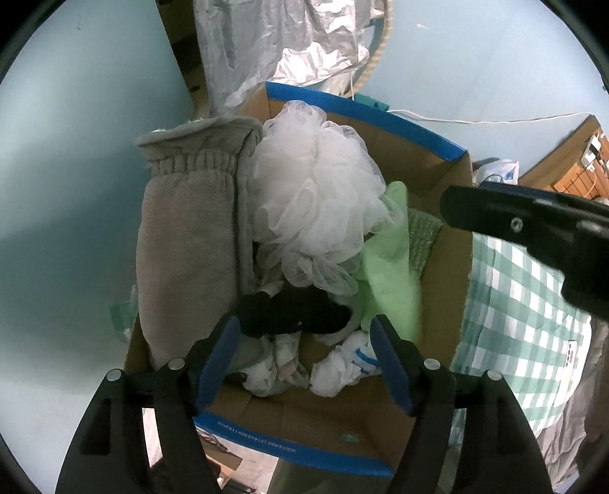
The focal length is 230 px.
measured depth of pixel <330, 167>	164 millimetres.
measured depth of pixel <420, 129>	180 millimetres.
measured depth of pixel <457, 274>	158 millimetres.
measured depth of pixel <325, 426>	178 millimetres.
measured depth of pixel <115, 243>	226 millimetres.
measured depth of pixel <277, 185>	164 millimetres.
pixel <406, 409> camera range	61 millimetres.
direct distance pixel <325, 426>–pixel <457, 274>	181 millimetres.
